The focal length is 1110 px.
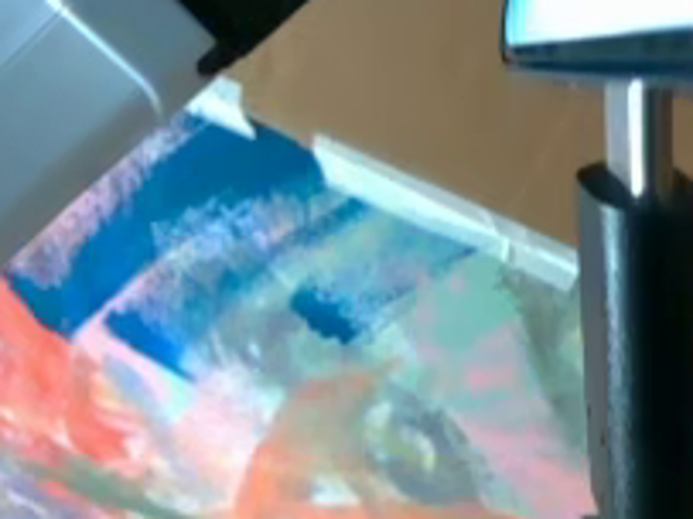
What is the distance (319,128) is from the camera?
855mm

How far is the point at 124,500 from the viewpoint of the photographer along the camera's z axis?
1.119 meters

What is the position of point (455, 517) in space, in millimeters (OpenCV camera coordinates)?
(104, 239, 1051)

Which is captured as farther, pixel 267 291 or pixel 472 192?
pixel 267 291

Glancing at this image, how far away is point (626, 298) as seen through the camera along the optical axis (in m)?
0.080

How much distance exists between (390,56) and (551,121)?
125 millimetres

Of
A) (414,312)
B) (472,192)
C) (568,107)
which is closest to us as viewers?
(568,107)

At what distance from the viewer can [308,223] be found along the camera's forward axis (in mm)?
908

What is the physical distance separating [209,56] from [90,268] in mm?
777

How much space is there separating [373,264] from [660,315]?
2.748ft

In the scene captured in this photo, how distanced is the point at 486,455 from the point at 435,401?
2.92 inches

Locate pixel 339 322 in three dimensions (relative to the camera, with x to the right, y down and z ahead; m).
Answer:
(-0.001, 0.052, 0.955)

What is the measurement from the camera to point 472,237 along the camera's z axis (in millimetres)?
880

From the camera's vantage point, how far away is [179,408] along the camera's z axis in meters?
1.041

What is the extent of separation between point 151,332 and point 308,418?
5.94 inches

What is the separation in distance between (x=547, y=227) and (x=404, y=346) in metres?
0.174

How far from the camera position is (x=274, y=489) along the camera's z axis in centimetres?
107.6

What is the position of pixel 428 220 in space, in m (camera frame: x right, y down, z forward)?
(0.066, -0.031, 0.882)

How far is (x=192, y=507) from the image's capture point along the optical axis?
1.107m

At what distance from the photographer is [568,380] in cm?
93.7

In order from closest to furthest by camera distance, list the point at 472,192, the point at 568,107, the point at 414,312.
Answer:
the point at 568,107 < the point at 472,192 < the point at 414,312
